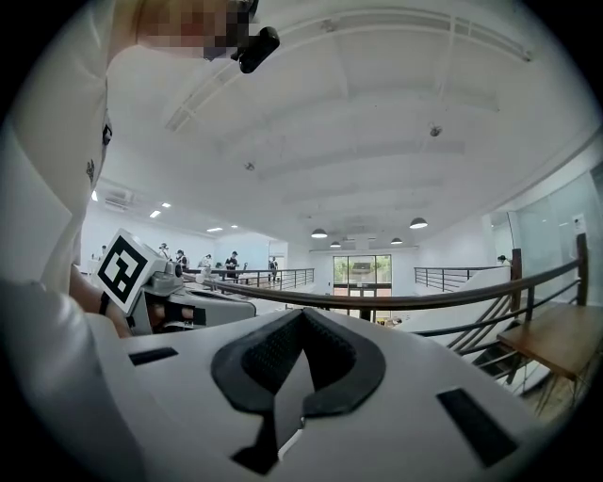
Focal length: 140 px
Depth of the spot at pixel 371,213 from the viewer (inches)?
It's about 216.2 in away.

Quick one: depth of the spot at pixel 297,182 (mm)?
4129 mm or so.

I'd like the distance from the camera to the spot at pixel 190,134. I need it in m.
Maybe 2.009 m.

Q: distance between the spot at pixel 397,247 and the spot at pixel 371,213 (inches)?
The distance is about 118.2 in.

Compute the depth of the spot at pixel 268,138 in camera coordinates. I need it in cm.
Close to 259.1 cm.

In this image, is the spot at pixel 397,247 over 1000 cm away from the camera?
no

